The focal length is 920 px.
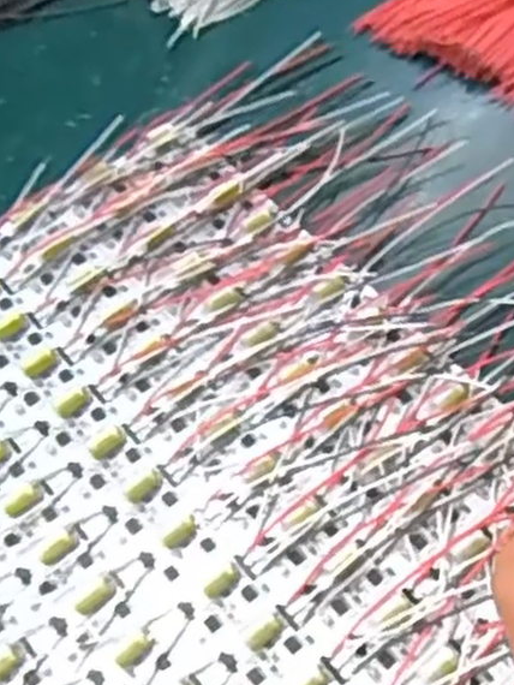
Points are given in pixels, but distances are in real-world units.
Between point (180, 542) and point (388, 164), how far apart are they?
18.9 centimetres

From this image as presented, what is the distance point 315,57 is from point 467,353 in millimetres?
177

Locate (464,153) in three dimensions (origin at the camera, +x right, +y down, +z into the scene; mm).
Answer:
(89, -80, 400)

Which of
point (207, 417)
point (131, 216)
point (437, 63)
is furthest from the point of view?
point (437, 63)

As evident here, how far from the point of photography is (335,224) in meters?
0.379

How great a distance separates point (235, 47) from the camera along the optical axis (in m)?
0.449

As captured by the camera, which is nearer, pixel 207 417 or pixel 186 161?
pixel 207 417

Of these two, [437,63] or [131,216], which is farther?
[437,63]

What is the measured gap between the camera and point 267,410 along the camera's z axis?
334 mm

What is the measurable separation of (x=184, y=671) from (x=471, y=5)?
326 millimetres

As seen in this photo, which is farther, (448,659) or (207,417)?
(207,417)

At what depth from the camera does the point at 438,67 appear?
43.4cm

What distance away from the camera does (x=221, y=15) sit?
0.462 meters

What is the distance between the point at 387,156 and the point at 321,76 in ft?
0.189

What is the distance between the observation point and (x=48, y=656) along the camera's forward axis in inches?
11.40

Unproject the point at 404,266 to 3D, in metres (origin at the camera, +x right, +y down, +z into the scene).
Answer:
(0.058, -0.029, 0.361)

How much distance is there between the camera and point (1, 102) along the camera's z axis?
1.441 ft

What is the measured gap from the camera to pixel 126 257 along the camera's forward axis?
37.8 cm

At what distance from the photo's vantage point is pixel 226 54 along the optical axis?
44.8 cm

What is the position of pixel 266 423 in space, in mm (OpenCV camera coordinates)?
(4, 30, 331)

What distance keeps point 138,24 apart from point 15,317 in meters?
0.178

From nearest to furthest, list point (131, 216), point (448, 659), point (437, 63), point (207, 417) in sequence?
point (448, 659) < point (207, 417) < point (131, 216) < point (437, 63)
